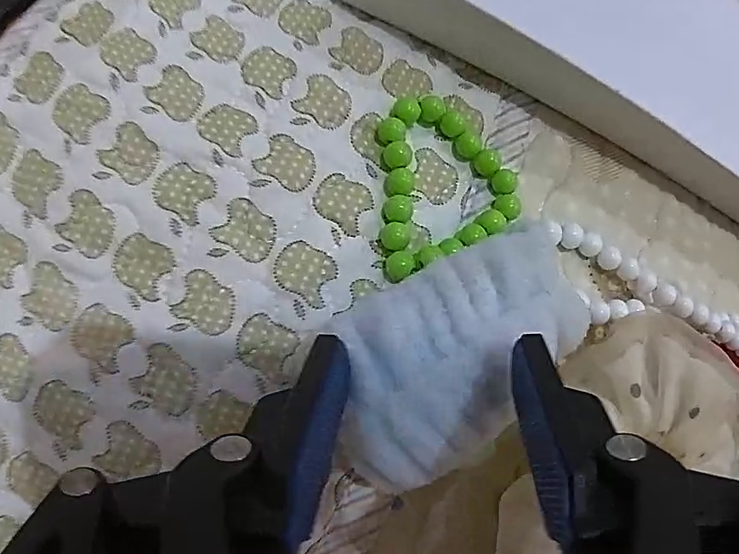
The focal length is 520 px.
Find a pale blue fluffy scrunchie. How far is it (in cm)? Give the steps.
Location: (429, 344)
Endpoints: (410, 277), (496, 436)
Size in pixels = sqrt((496 - 410)^2 + (436 - 277)^2) = 181 px
Physical size ≈ 4.8 cm
Distance = focal length * physical size / size in pixels = 520 * 4.8 / 181 = 13.8 cm
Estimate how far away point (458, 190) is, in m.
0.185
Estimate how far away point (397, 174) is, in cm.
17.1
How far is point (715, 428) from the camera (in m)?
0.153
